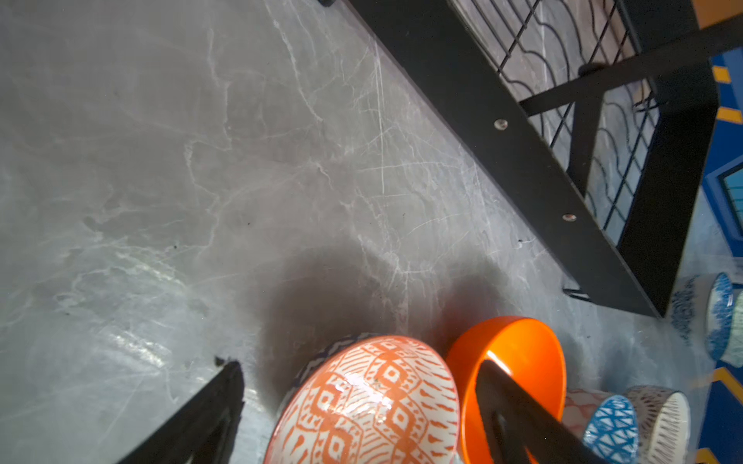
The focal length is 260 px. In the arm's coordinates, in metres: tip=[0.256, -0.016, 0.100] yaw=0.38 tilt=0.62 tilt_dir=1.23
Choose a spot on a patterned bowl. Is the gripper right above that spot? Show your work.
Patterned bowl: pixel (375, 408)
Spot straight below the gripper: (301, 306)
Gap right in the picture ≈ 0.043 m
Gap up in the picture ≈ -0.062 m
Picture right, in the arm's axes = (cos(yaw), sin(yaw)) = (cos(0.38), sin(0.38)) = (0.929, 0.371)
Picture up, in the arm's axes = (-sin(yaw), cos(yaw)) = (-0.371, 0.929)
Move = gap right × picture right + gap up × picture up = 0.043 × (0.929, 0.371) + (-0.062) × (-0.371, 0.929) = (0.063, -0.042) m
Target = tip + move = (0.256, -0.016) + (0.063, -0.042) = (0.319, -0.058) m
Distance to move = √(0.063² + (-0.042)²) = 0.076 m
Lined up (within 0.02 m)? 0.076 ≥ 0.02, so no
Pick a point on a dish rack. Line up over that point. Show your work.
Dish rack: pixel (571, 89)
Spot straight below the gripper: (301, 306)
Gap right in the picture ≈ 0.119 m
Gap up in the picture ≈ 0.117 m
Picture right, in the arm's axes = (cos(yaw), sin(yaw)) = (cos(0.38), sin(0.38)) = (0.929, 0.371)
Picture up, in the arm's axes = (-sin(yaw), cos(yaw)) = (-0.371, 0.929)
Move = gap right × picture right + gap up × picture up = 0.119 × (0.929, 0.371) + 0.117 × (-0.371, 0.929) = (0.067, 0.153) m
Target = tip + move = (0.256, -0.016) + (0.067, 0.153) = (0.323, 0.137) m
Distance to move = √(0.067² + 0.153²) = 0.167 m
Lined up before moving (within 0.02 m)? 0.167 ≥ 0.02, so no
